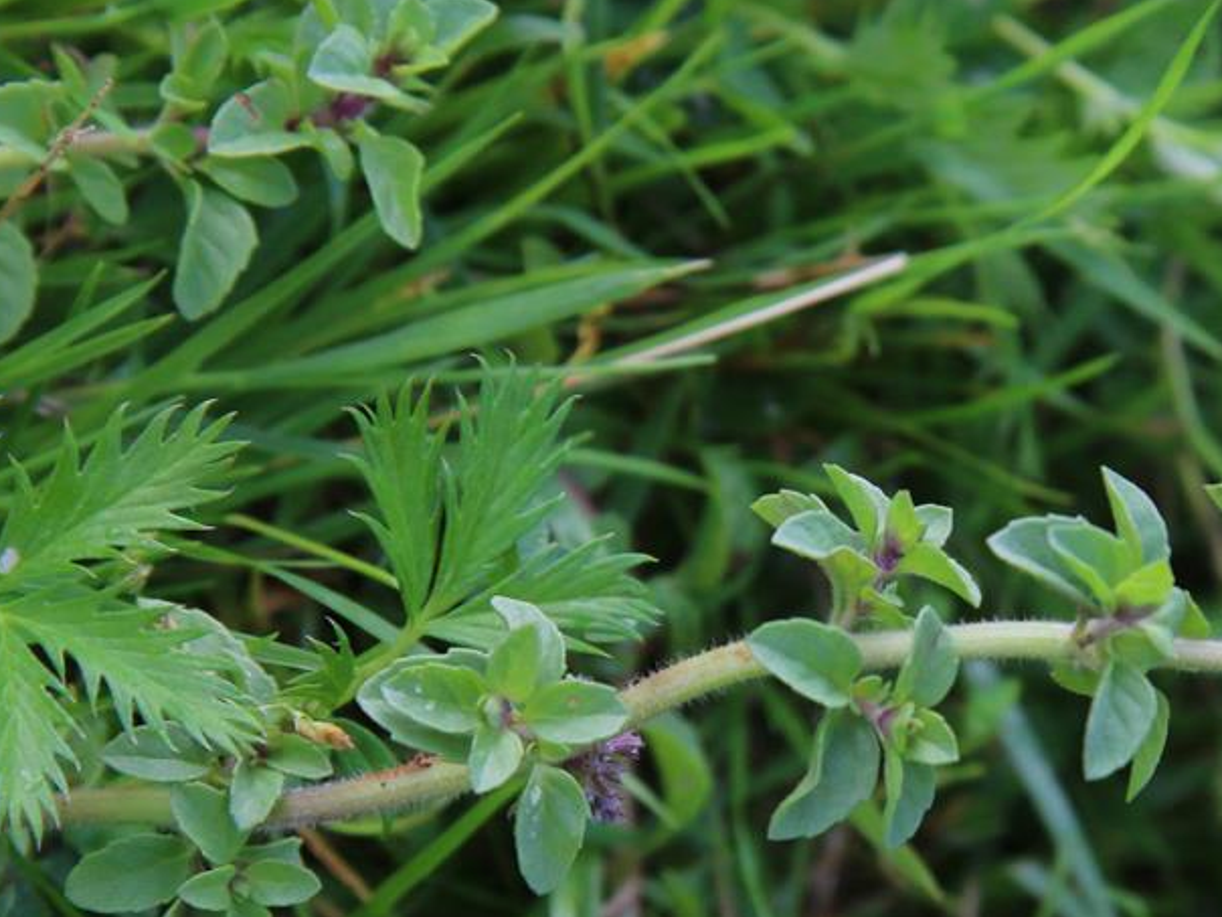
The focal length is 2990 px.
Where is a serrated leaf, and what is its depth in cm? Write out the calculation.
Pixel: (138, 662)
Edge pixels: (15, 596), (257, 727)
Size in the image = √((257 − 15)² + (727 − 596)²) = 275 px
True size ≈ 2.4 cm
Depth = focal length × true size / size in the image = 2990 × 2.4 / 275 = 26.1 cm
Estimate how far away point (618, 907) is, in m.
0.344
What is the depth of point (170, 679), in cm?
25.6
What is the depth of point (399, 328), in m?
0.324
